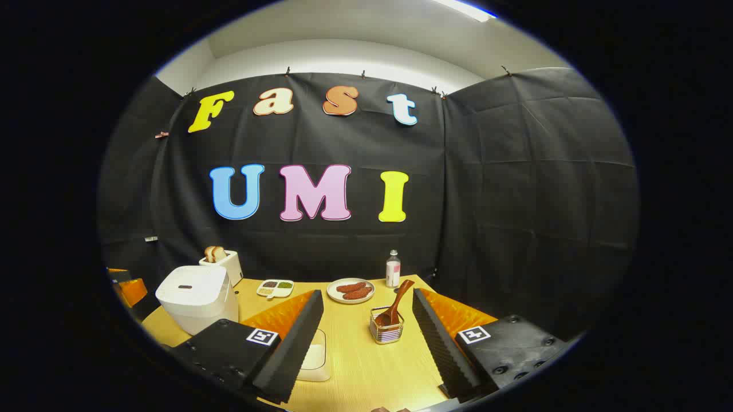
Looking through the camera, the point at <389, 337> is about 14.9 inches away.
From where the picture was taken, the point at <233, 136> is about 28.0 inches away.
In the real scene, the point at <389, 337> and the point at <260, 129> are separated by 44.9 inches, point to point.
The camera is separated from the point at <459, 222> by 41.6 inches.
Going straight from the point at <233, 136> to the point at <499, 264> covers 64.2 inches.
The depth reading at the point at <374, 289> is 27.7 inches.
